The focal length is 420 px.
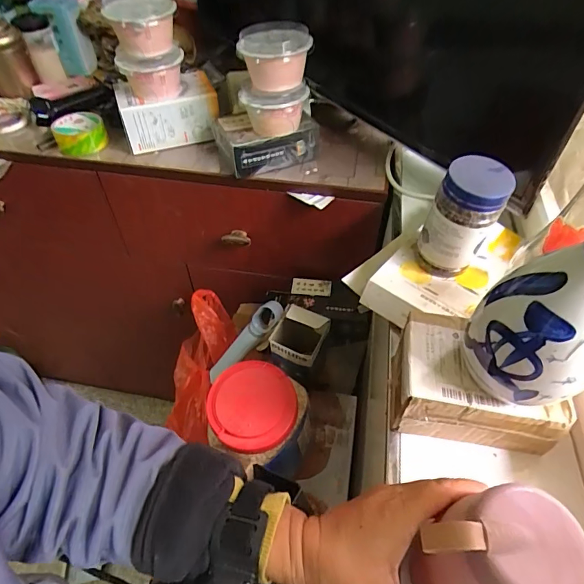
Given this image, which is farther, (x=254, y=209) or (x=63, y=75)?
(x=63, y=75)

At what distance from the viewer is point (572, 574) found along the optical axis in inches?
8.32

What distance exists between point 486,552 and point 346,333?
0.545 m

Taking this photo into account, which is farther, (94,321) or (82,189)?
(94,321)

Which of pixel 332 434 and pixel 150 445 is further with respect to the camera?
pixel 332 434

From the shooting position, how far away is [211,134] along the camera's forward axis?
0.708m

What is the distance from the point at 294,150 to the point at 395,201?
0.595 ft

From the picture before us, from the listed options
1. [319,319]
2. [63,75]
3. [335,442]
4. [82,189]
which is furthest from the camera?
[63,75]

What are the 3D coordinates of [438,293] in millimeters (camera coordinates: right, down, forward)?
(165, 2, 469)

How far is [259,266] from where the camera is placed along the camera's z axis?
32.37 inches

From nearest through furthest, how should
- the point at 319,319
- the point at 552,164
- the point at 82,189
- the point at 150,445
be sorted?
1. the point at 150,445
2. the point at 552,164
3. the point at 319,319
4. the point at 82,189

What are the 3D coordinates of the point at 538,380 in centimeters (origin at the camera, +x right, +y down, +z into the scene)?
(17.0, 6.1, 28.7)

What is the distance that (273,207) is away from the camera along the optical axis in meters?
0.690

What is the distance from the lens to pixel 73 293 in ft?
3.267

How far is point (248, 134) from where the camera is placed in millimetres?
653

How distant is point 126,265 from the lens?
91.2 centimetres

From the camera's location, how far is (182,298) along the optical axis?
3.100ft

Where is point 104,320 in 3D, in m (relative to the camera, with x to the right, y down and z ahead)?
(-0.467, 0.071, 1.040)

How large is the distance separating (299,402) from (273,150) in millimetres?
385

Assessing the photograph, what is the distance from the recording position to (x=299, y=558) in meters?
0.282

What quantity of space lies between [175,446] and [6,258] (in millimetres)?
854

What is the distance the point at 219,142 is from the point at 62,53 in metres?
0.472

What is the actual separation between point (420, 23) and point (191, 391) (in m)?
0.656
